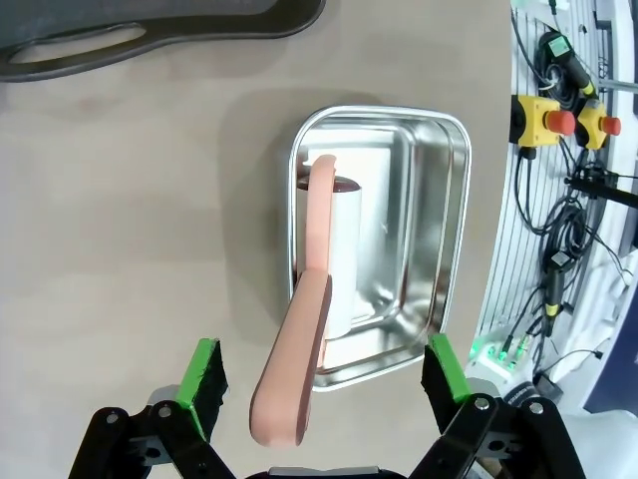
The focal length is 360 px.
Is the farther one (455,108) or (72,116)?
(455,108)

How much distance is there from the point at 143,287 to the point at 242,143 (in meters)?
0.115

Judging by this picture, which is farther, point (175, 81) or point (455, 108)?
point (455, 108)

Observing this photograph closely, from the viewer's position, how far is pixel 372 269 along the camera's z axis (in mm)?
289

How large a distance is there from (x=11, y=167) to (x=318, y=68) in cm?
20.7

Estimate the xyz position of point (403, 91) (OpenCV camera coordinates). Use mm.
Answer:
(63, -114, 248)

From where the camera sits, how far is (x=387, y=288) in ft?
0.989

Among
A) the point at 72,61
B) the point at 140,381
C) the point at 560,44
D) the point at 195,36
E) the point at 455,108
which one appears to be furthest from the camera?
the point at 560,44

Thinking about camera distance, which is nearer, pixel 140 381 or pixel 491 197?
pixel 140 381

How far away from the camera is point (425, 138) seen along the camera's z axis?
24.6 cm

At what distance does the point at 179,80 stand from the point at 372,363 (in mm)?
234

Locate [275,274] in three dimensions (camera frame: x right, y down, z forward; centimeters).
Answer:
(-3.0, 2.1, 25.7)

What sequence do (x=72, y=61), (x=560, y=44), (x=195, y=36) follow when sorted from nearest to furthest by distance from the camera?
1. (x=72, y=61)
2. (x=195, y=36)
3. (x=560, y=44)

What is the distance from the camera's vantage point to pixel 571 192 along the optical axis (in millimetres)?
618

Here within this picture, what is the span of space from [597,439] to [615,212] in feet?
1.992

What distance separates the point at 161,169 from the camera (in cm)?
20.2

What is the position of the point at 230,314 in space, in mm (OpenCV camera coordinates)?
(-63, 50, 253)

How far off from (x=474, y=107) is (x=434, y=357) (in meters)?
0.242

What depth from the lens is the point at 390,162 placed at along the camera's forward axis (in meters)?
0.263

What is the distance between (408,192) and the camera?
0.898ft

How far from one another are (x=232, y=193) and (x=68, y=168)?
0.107m

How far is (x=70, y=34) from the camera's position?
0.478 ft

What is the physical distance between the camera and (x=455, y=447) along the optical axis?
7.7cm
